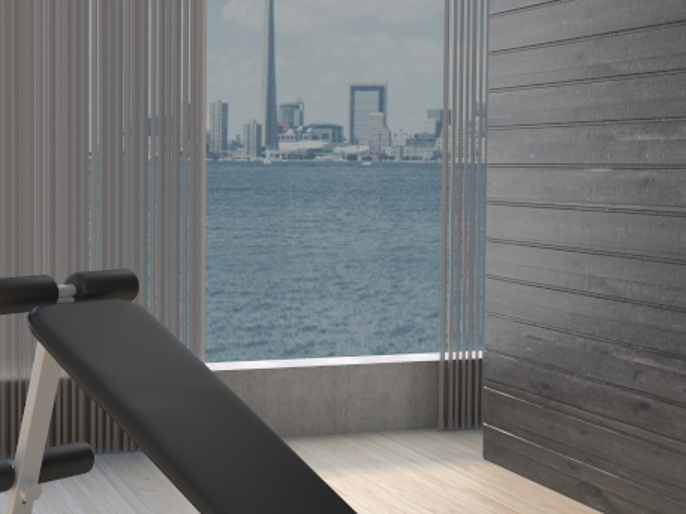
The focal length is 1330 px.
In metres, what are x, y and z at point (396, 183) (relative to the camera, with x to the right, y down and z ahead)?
(1.35, -1.88, 33.92)

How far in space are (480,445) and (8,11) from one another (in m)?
2.25

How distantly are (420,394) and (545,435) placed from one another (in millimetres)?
961

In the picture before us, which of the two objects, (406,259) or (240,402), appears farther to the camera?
(406,259)

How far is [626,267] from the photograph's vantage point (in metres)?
3.77

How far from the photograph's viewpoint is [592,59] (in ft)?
12.9

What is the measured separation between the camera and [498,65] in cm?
446

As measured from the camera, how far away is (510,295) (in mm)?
4409

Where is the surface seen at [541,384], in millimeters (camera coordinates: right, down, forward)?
(627, 402, 4232)

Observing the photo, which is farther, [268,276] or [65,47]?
[268,276]

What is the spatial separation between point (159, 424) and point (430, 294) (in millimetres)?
31351

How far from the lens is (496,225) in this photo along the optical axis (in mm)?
4489

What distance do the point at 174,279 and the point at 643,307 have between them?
170 centimetres

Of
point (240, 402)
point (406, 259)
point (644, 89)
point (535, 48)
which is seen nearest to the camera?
point (240, 402)

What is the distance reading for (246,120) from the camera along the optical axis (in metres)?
34.4

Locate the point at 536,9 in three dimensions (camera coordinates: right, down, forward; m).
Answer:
(0.61, -0.78, 4.21)

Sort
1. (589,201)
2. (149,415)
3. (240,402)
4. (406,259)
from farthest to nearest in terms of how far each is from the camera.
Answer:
(406,259) > (589,201) > (240,402) > (149,415)

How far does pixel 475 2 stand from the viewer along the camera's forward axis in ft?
16.4

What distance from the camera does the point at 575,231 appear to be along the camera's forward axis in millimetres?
4021

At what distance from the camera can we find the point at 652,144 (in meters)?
3.65

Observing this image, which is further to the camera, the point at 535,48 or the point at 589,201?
the point at 535,48

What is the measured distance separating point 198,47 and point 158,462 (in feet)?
7.45

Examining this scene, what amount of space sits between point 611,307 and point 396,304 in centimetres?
3028
